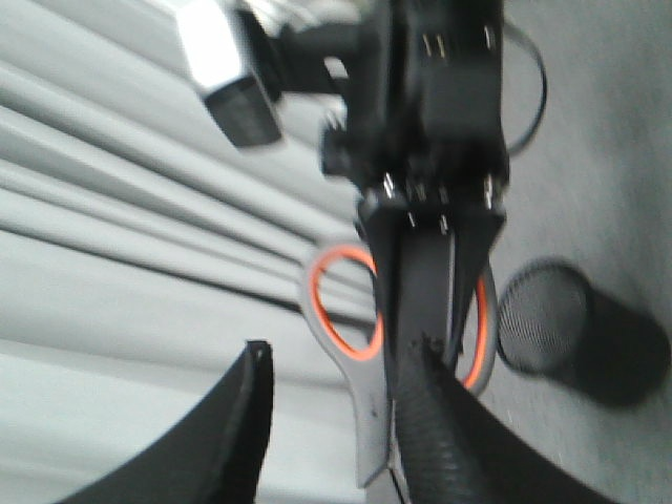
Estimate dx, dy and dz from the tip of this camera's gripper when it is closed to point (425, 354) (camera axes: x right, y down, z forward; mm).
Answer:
(19, -8, -10)

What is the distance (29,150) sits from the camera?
604 mm

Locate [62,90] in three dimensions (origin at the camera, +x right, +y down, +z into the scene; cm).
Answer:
(-33.8, -17.3, 64.5)

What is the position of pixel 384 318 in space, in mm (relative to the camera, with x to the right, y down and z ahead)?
(18, 33, 197)

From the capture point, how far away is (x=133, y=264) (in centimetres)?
61.8

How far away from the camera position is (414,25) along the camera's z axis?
7.48 inches

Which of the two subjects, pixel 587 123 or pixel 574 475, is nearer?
pixel 574 475

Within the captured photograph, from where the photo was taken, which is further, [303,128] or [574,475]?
[303,128]

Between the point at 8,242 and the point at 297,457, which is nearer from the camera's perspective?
the point at 8,242

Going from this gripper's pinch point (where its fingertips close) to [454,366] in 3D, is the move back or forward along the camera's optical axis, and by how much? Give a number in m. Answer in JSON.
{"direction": "forward", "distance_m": 0.068}

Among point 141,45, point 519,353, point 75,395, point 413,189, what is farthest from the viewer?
point 141,45

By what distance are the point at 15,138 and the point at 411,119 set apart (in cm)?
57.0

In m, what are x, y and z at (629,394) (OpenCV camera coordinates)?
(0.221, 0.123, 0.395)

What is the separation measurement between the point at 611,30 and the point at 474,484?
638mm

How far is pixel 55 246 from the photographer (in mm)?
569

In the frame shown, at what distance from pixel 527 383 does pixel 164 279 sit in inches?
16.57

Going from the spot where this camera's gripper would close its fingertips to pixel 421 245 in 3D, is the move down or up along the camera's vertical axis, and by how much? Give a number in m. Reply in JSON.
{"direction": "up", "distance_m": 0.028}

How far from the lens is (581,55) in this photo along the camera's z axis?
2.007ft

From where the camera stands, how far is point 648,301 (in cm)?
42.2

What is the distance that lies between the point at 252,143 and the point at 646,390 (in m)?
0.35

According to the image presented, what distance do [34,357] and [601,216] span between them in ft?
1.80

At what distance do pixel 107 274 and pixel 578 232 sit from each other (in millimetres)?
507

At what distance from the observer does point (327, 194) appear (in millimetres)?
851

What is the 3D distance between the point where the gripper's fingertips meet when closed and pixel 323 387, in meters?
0.60

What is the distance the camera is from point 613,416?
1.340 feet

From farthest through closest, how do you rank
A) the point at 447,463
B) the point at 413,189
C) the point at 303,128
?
the point at 303,128 > the point at 413,189 > the point at 447,463

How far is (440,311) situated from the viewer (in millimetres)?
191
